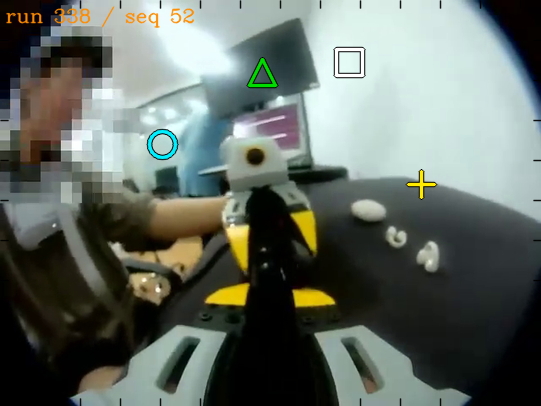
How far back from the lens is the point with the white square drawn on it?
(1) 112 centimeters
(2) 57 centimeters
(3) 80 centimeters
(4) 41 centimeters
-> (3)
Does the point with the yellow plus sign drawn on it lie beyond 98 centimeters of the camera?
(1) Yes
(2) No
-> (2)
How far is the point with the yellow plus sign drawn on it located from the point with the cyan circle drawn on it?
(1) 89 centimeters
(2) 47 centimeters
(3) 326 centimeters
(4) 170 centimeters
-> (3)
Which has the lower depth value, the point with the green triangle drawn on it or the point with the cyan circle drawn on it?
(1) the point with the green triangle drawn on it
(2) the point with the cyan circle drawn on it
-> (1)
